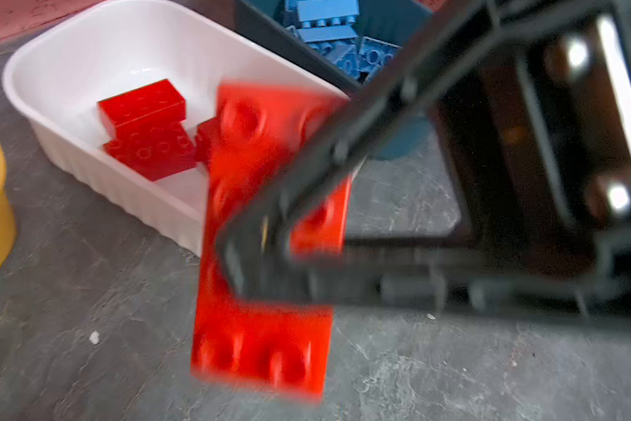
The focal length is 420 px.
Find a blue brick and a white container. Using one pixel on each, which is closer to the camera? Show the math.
Blue brick: pixel (322, 11), depth ≈ 43.1 cm
White container: pixel (132, 42), depth ≈ 36.8 cm
Depths: 36.8 < 43.1
Closer: white container
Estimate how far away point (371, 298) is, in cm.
8.3
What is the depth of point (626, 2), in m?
0.062
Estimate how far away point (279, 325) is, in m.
0.099
